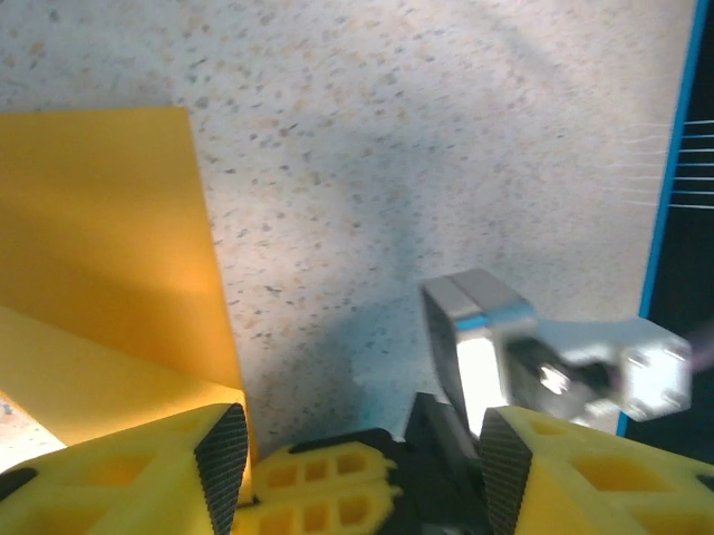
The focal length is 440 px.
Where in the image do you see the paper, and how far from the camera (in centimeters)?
(100, 256), 11.0 centimeters

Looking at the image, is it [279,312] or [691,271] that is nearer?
[279,312]

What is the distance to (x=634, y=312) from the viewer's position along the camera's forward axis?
0.526 metres

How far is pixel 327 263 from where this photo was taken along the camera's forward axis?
0.560ft

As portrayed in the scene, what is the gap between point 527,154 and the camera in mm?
270

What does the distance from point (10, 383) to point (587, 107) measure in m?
0.372

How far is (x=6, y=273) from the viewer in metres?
0.097

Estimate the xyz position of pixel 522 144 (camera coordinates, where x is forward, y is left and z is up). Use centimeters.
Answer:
(26.5, -10.2, 7.5)

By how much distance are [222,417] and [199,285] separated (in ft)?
0.197

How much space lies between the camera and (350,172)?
0.172 metres

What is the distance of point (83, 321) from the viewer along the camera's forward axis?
11.0 cm

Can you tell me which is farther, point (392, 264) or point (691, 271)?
point (691, 271)

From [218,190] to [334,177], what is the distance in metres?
0.048

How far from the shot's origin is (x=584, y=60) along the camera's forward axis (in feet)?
1.014

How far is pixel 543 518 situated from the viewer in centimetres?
6.4

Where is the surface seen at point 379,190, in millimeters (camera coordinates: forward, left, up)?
(184, -10, 33)

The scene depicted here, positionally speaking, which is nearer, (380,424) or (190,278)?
(190,278)

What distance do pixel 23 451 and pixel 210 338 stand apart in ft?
0.175
